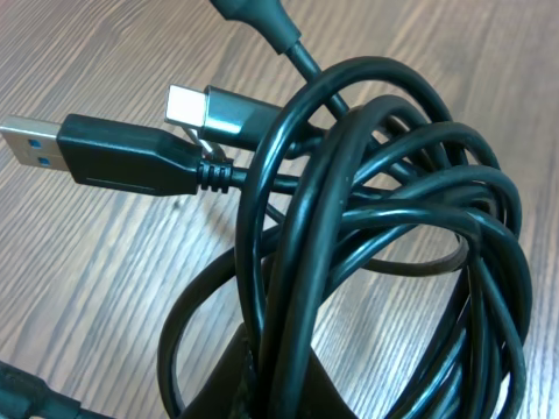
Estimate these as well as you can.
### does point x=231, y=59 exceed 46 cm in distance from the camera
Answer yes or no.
no

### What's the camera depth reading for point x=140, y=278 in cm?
25.5

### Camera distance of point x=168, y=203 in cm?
27.4

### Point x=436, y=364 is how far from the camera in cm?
11.7

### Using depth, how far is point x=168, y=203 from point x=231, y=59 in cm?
13.4

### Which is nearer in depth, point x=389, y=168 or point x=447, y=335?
point x=389, y=168

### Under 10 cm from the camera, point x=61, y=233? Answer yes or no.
no

